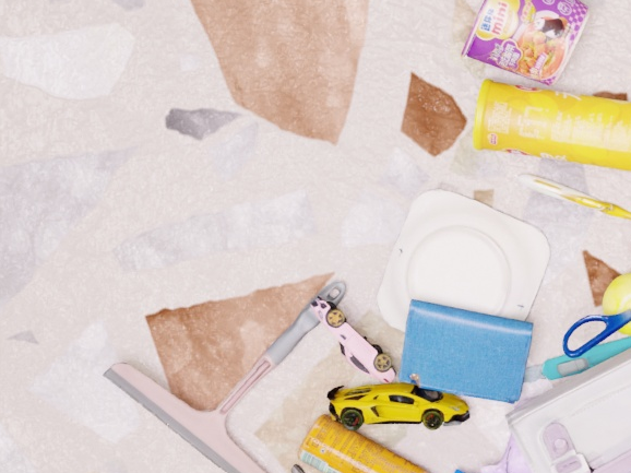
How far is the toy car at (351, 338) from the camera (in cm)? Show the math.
Endpoints: (311, 302), (393, 381)
Real span ≈ 12.2 cm
Apparent span = √((393 - 311)² + (381 - 302)²) = 114 px
Focal length ≈ 1000 px
Depth = focal length × real span / apparent span = 1000 × 12.2 / 114 = 107.0 cm
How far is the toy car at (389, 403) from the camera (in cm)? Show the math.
Endpoints: (328, 406), (468, 404)
Real span ≈ 15.1 cm
Apparent span = √((468 - 328)² + (406 - 404)²) = 140 px
Depth = focal length × real span / apparent span = 1000 × 15.1 / 140 = 107.9 cm
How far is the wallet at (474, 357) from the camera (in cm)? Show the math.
Endpoints: (404, 340), (526, 365)
Real span ≈ 13.2 cm
Apparent span = √((526 - 404)² + (365 - 340)²) = 125 px
Depth = focal length × real span / apparent span = 1000 × 13.2 / 125 = 105.6 cm
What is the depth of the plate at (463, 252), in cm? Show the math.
Endpoints: (388, 260), (548, 260)
Real span ≈ 17.1 cm
Apparent span = 548 - 388 = 160 px
Depth = focal length × real span / apparent span = 1000 × 17.1 / 160 = 106.9 cm
